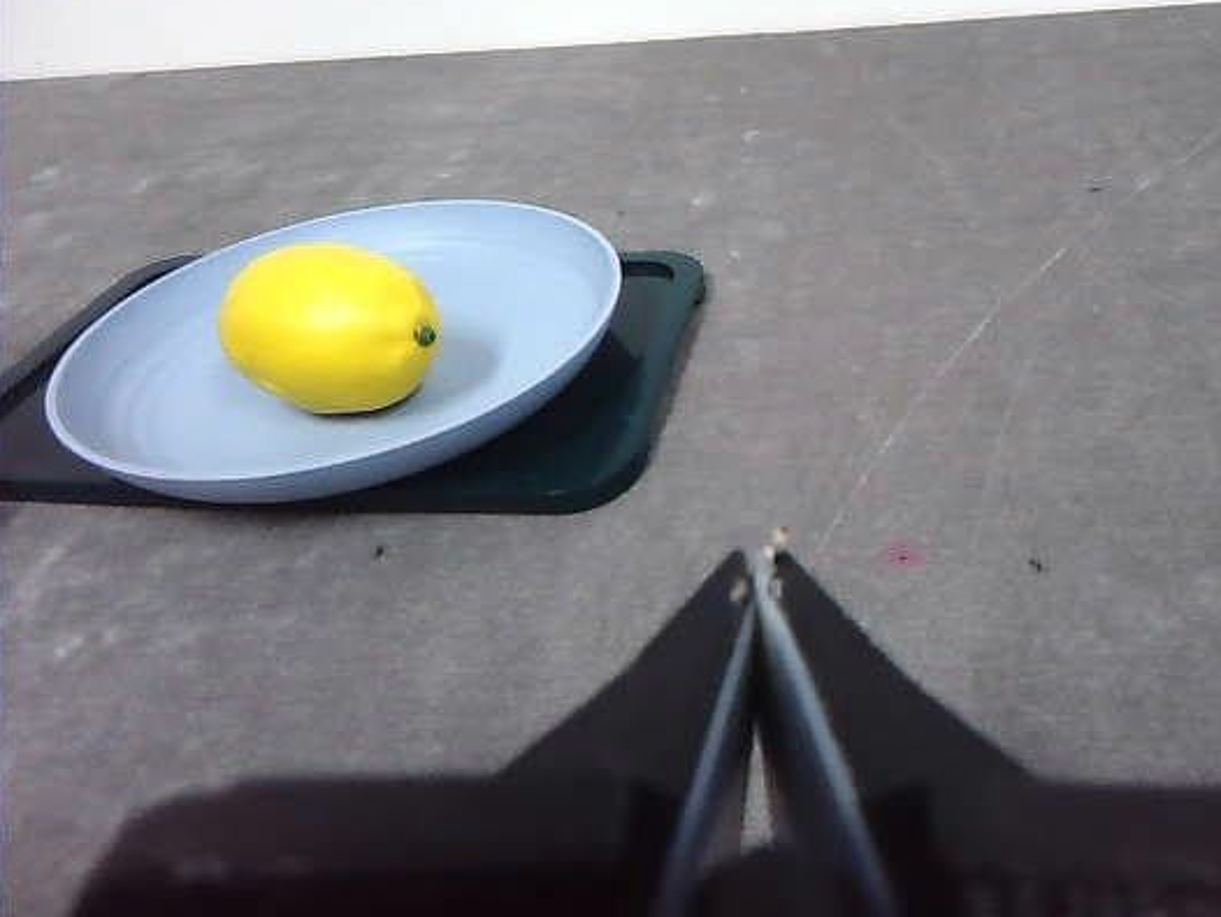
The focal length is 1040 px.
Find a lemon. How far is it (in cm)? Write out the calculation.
Position in the image: (330, 326)
Edge pixels: (235, 277), (426, 373)
Size in pixels = √((426 − 235)² + (373 − 277)²) = 214 px
Real size ≈ 7.1 cm
Depth = focal length × real size / size in pixels = 1040 × 7.1 / 214 = 34.5 cm
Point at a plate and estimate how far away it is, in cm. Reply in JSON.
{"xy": [149, 402], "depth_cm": 37.9}
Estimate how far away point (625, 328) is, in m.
0.411
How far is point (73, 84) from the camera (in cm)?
80.3
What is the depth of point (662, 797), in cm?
7.0
